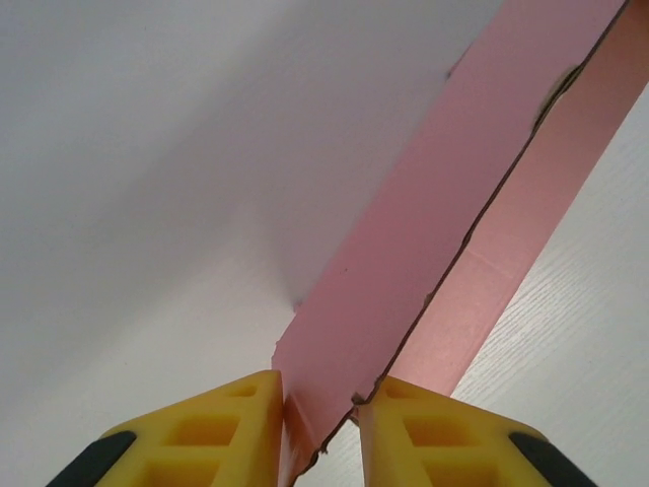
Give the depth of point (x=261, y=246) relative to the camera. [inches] 8.1
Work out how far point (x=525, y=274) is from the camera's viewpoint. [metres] 0.213
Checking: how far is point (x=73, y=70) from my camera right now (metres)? 0.197
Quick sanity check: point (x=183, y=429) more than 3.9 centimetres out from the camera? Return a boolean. true
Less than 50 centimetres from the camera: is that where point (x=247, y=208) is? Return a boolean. true
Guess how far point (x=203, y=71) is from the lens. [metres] 0.203
